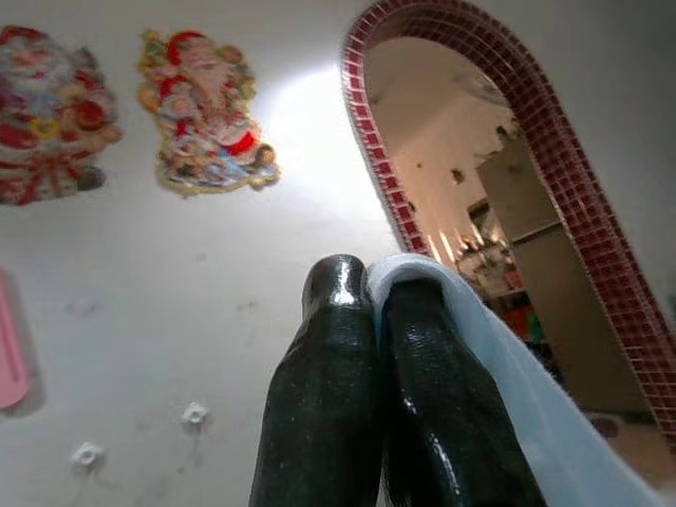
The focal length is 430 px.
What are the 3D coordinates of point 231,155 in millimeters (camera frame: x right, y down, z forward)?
(-303, -273, 1182)

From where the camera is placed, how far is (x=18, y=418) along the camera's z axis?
2.794 ft

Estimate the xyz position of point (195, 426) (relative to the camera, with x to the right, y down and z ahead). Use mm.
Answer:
(-320, 372, 940)

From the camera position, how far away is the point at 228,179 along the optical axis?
1160 millimetres

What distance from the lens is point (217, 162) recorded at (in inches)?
45.69

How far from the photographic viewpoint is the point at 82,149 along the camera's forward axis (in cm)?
104.3

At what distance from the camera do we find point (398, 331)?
2.71 inches

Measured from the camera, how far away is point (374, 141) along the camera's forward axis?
1.367 meters

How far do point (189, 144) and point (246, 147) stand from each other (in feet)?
0.494

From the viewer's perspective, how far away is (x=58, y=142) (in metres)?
1.027

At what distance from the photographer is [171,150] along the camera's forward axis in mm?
1125

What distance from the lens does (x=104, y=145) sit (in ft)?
3.496

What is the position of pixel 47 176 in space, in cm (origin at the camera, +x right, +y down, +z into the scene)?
(-68.5, -18.2, 99.7)
